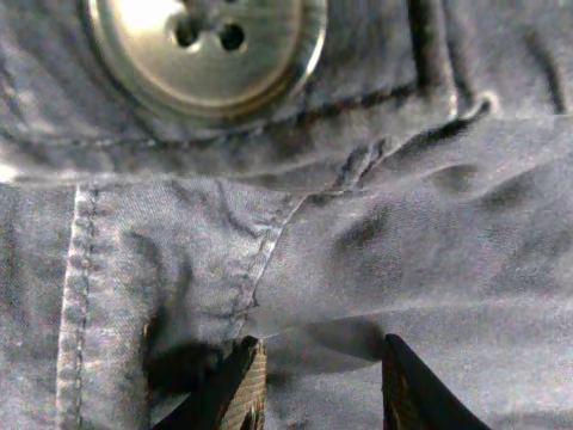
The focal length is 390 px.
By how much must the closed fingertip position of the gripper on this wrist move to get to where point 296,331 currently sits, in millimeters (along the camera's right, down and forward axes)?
(-6, -3, 9)

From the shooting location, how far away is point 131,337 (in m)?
0.09

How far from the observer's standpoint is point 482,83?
0.08 m

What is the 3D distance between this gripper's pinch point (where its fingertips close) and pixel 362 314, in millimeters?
16

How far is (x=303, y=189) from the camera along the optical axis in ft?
0.28

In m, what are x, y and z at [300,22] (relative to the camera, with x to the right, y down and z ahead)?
(0.003, -0.034, 0.068)

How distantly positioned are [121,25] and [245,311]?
0.209ft

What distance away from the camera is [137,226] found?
84 millimetres

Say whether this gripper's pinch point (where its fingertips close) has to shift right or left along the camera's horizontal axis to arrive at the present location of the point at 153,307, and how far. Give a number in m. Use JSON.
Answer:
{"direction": "left", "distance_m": 0.038}

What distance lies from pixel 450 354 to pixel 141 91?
0.347ft

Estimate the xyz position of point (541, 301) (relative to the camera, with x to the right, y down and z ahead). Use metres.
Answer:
(0.075, 0.025, 0.106)

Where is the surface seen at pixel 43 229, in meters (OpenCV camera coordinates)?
(-0.048, 0.003, 0.081)

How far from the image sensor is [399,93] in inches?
3.00

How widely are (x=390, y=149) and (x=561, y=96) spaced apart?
0.138ft

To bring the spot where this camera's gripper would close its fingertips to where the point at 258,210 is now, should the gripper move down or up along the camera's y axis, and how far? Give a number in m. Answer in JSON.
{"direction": "up", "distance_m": 0.035}

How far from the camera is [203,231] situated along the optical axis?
0.09 m

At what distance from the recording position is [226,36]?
7.0 centimetres

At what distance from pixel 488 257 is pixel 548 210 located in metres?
0.02

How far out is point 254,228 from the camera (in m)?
0.09

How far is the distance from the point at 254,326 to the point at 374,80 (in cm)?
6.4

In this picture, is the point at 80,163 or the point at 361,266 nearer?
the point at 80,163

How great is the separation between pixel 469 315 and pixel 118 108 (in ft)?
0.33

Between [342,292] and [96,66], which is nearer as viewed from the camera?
[96,66]

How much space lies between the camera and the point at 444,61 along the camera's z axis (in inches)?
2.98

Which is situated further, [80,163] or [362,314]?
[362,314]
